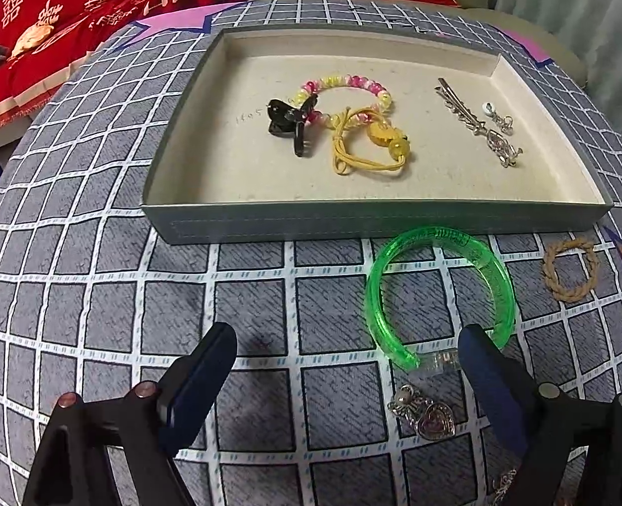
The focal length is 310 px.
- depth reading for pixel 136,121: 20.8 centimetres
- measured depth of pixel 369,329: 13.2 centimetres
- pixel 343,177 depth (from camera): 17.4 centimetres
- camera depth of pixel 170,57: 26.6 centimetres
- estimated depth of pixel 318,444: 11.2 centimetres
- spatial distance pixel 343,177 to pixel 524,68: 37.2 centimetres
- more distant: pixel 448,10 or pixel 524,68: Pixel 448,10
